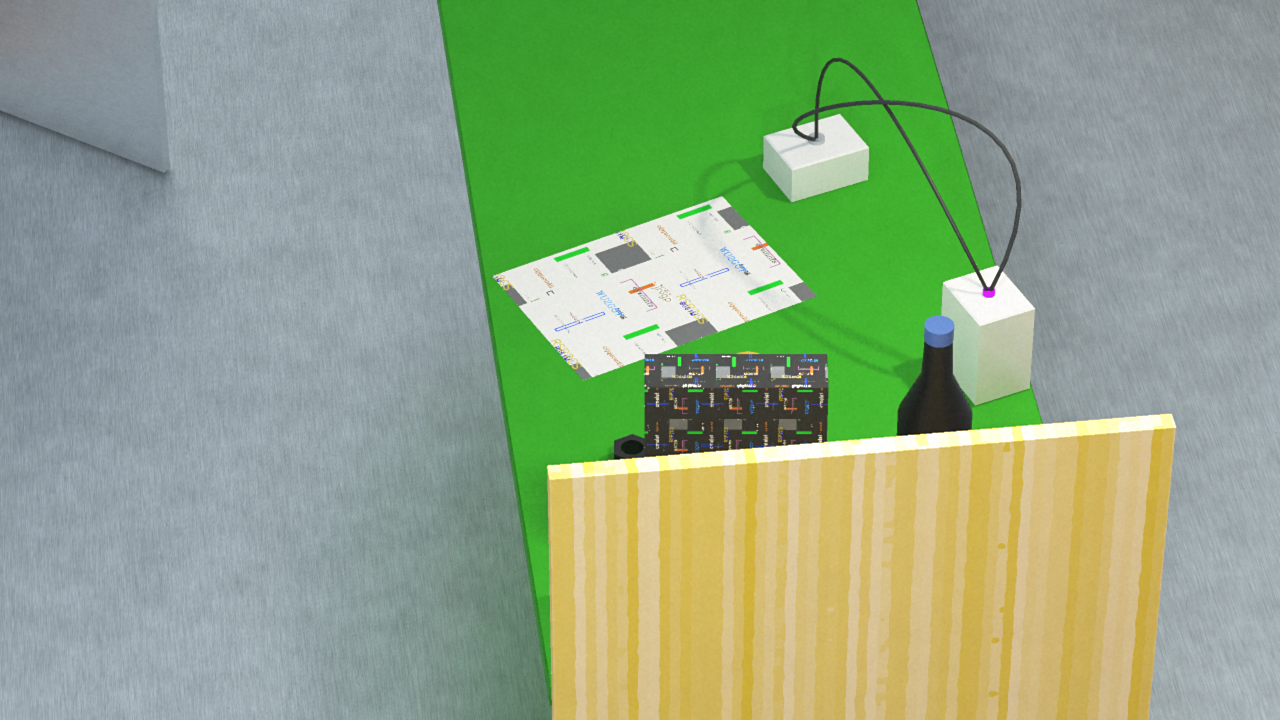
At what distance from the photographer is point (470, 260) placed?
6269mm

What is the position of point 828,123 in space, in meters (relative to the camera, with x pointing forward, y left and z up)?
(5.347, -0.216, 0.271)

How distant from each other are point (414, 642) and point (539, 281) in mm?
670

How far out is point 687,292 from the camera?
5186mm

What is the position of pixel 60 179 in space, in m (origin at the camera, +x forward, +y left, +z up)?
(6.409, 0.797, 0.248)

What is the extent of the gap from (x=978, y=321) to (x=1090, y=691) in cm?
53.2

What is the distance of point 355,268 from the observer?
246.28 inches

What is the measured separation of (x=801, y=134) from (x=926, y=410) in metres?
0.66

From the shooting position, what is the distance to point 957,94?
6.56m

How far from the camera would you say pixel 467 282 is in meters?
6.23

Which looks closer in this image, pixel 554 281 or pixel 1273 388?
pixel 554 281

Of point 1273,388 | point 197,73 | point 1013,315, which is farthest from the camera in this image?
point 197,73

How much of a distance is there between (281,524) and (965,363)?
1172mm

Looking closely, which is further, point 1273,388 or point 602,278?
point 1273,388

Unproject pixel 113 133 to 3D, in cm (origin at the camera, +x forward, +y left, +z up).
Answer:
(642.6, 72.6, 31.2)

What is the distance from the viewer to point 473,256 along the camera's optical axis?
6275 millimetres

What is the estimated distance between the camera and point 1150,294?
6.21 metres

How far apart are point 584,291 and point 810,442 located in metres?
0.59

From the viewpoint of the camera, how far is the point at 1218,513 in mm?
5868

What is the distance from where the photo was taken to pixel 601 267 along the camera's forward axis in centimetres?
522.1

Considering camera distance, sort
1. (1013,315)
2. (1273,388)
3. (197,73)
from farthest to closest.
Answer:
1. (197,73)
2. (1273,388)
3. (1013,315)

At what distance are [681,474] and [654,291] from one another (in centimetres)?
86.5
